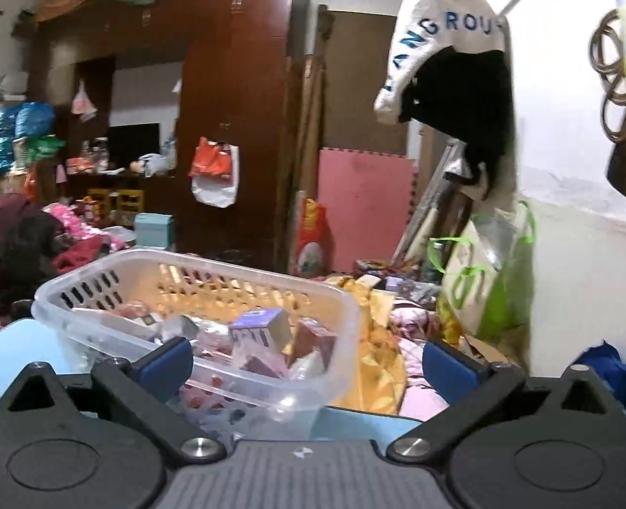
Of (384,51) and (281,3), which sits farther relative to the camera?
(384,51)

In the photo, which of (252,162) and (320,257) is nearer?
(252,162)

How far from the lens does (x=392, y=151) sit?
2.774 metres

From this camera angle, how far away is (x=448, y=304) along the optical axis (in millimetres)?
1097

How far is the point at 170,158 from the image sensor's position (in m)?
2.607

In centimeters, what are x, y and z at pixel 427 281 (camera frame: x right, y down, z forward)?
(50.1, 11.7, 152.6)

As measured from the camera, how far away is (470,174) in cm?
119.3

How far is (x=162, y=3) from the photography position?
2149 millimetres

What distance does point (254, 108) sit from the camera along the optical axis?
7.569 feet

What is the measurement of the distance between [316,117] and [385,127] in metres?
0.557

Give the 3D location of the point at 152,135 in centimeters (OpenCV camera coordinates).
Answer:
(-136.0, -101.5, 273.7)

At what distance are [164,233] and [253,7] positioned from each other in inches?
69.52

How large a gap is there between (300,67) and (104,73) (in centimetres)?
193.6

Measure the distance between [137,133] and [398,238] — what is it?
2.385 metres

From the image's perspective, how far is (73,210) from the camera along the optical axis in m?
2.365

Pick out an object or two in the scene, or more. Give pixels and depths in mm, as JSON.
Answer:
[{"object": "purple box", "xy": [258, 330], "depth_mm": 347}]

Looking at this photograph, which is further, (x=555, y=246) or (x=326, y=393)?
(x=555, y=246)

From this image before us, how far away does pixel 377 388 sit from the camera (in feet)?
2.615
